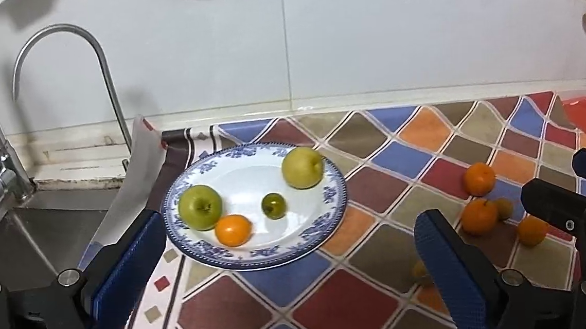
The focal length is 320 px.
Looking at the image, the blue-rimmed white plate located at (243, 174) is positioned relative to the small orange located at (232, 230) in this vertical direction: up.
To sit at the horizontal centre of the frame, the green apple located at (200, 204) should move right.
